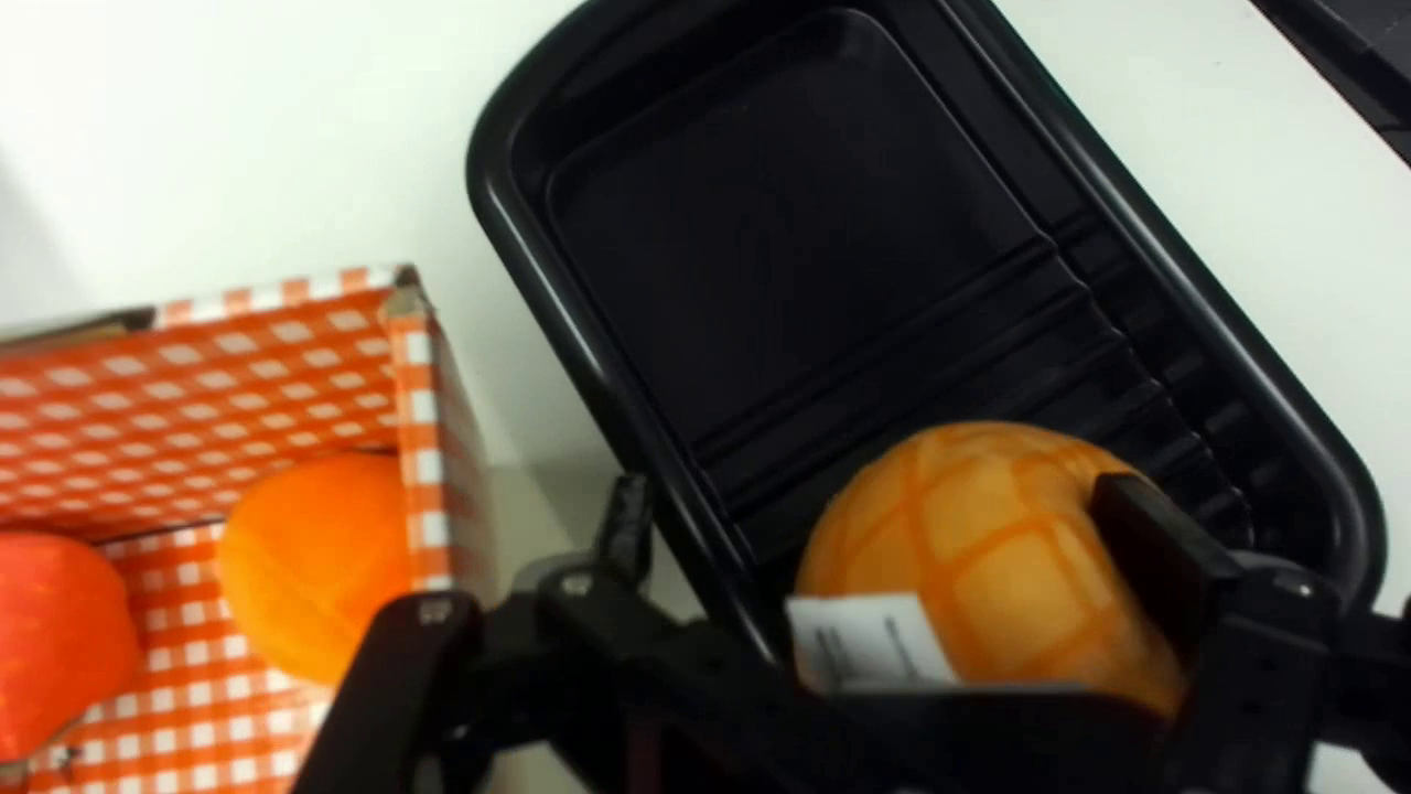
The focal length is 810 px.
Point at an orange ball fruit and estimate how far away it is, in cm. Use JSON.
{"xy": [311, 553], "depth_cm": 18.2}
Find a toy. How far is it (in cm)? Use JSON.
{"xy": [71, 654], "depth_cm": 20.4}
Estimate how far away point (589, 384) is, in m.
0.22
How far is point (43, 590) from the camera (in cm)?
20.2
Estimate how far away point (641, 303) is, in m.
0.24
